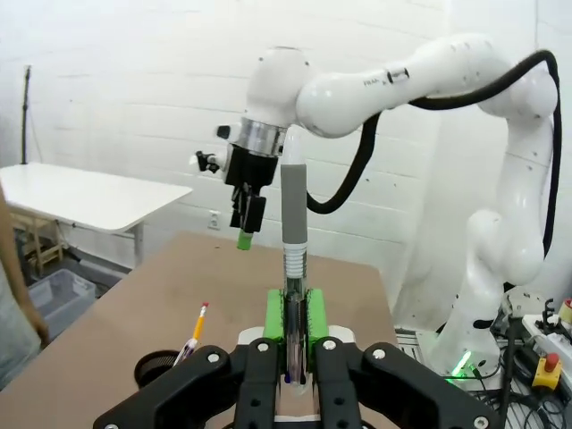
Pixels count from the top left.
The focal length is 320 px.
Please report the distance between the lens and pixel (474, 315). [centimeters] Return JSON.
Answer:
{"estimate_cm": 62.4}
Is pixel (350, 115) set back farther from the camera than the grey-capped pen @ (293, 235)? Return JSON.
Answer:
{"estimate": true}
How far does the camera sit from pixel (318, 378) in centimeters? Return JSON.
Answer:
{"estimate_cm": 8.7}
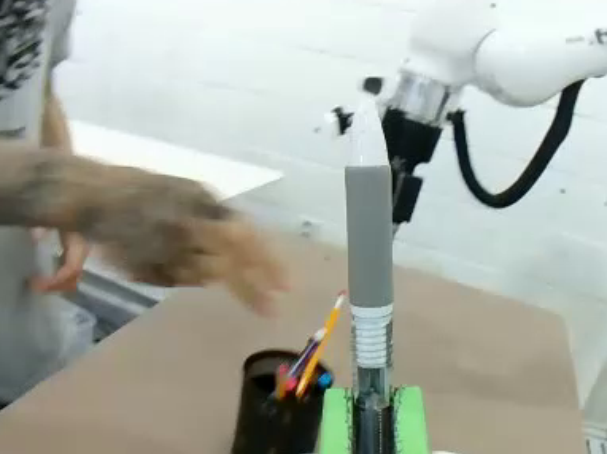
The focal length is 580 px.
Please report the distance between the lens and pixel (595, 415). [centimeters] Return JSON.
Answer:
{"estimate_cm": 186.5}
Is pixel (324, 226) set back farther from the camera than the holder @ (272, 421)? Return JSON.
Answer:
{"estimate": true}
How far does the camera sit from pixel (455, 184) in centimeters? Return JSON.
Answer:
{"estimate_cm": 187.7}
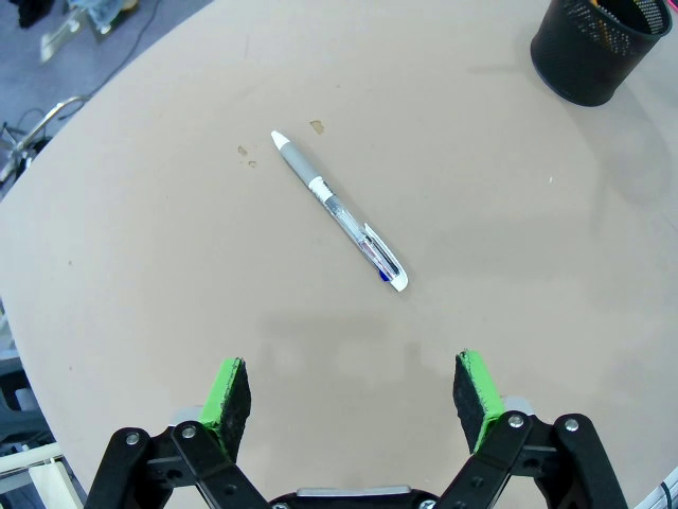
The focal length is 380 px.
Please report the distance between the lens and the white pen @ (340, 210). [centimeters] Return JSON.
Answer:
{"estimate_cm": 24.5}
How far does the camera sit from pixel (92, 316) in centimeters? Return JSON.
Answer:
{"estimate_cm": 27.5}
